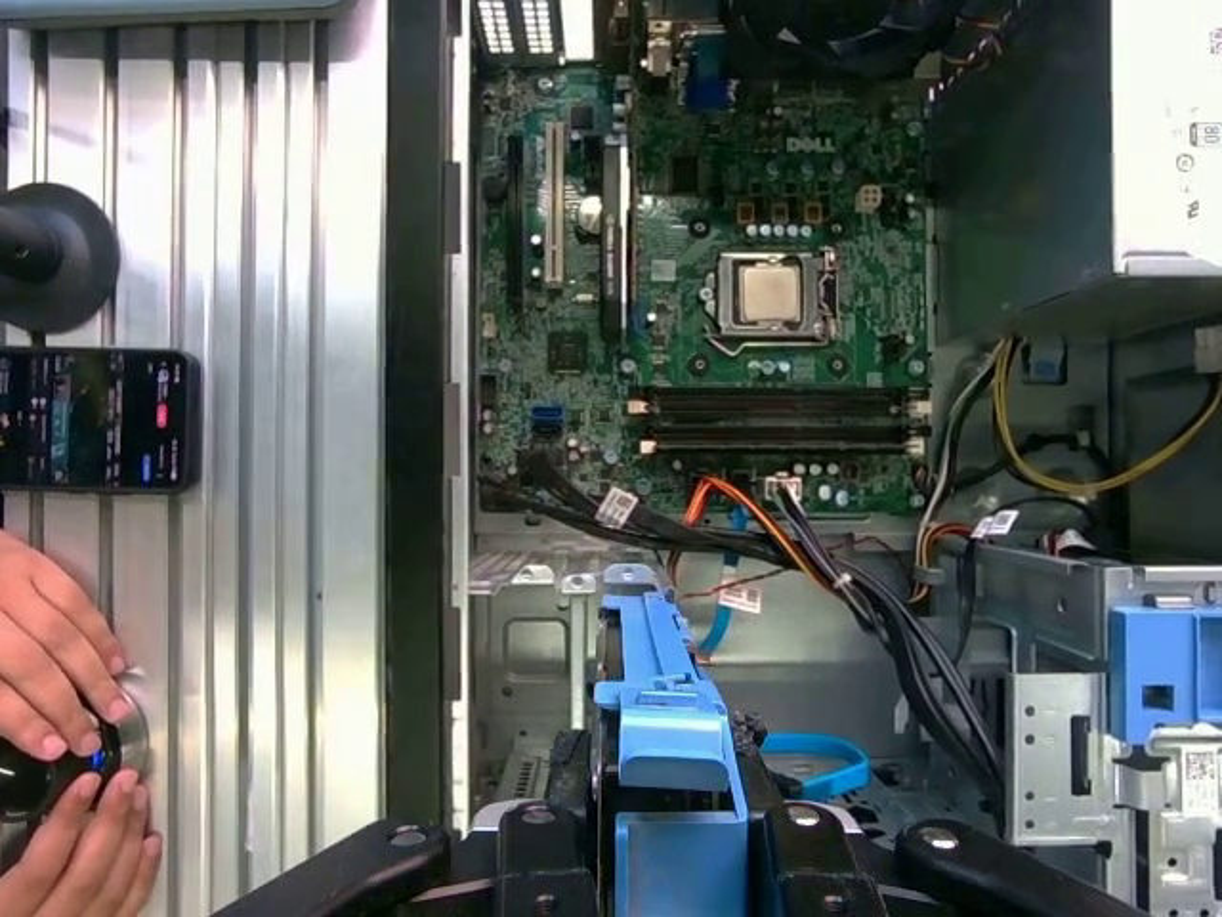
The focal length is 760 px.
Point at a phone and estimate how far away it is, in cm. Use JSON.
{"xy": [96, 421], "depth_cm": 41.2}
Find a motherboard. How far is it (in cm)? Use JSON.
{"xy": [701, 258], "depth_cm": 41.0}
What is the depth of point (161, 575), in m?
0.424
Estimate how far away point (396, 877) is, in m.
0.097
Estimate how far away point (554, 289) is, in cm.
40.8
